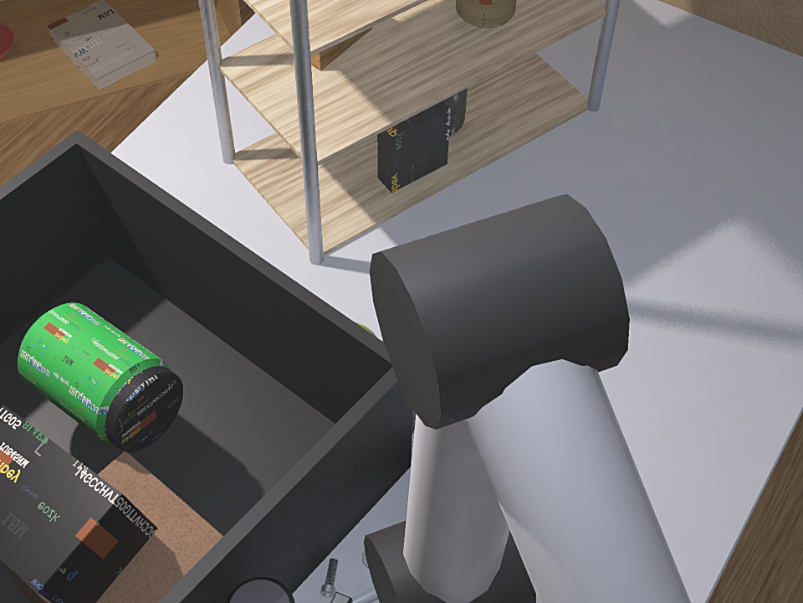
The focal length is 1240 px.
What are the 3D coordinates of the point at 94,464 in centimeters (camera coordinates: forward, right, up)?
(112.7, -27.8, -14.7)

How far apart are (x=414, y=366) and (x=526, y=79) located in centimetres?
91.4

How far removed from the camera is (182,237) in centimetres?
111.1

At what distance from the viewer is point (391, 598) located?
83.3 centimetres

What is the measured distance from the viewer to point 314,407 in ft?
3.812

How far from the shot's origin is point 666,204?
132.2 cm

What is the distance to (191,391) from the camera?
117.4 cm

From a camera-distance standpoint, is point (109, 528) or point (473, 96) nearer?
point (109, 528)

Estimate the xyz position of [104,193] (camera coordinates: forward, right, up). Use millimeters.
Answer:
(1165, -278, 102)

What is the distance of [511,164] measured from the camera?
4.440 feet

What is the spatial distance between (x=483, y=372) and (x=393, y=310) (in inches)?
2.23

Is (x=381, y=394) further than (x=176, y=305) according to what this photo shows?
No

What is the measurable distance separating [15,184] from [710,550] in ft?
2.270

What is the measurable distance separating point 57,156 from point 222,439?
0.297 meters

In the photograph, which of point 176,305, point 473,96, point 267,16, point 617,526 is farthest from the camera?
point 473,96

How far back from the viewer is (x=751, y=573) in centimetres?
178.9

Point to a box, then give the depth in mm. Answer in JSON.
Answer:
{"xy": [414, 147], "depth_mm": 1286}

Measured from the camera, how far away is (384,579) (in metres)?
0.838
